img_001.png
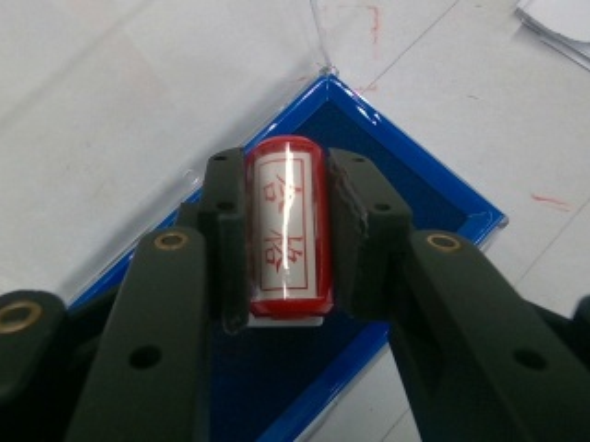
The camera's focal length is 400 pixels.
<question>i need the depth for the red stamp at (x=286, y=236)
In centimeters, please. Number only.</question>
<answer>10.0</answer>
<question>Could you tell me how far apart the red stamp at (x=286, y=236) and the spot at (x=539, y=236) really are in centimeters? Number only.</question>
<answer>10.8</answer>
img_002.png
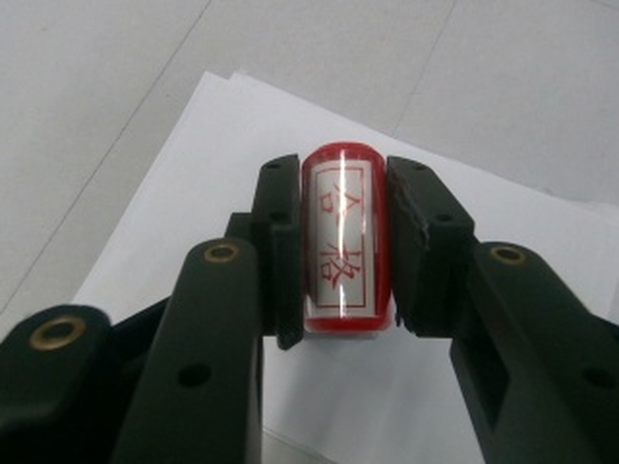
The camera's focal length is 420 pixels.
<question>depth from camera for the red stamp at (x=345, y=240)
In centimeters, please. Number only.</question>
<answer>10.1</answer>
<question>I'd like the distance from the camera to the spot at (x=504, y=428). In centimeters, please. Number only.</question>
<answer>6.5</answer>
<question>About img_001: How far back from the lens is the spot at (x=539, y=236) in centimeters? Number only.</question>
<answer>15.7</answer>
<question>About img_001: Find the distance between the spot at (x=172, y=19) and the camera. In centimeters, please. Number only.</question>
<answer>18.0</answer>
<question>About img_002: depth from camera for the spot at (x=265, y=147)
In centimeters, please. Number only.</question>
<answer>15.1</answer>
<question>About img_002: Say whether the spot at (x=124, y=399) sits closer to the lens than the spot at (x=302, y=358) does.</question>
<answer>Yes.</answer>
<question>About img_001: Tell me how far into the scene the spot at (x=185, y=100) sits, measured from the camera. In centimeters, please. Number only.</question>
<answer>16.9</answer>
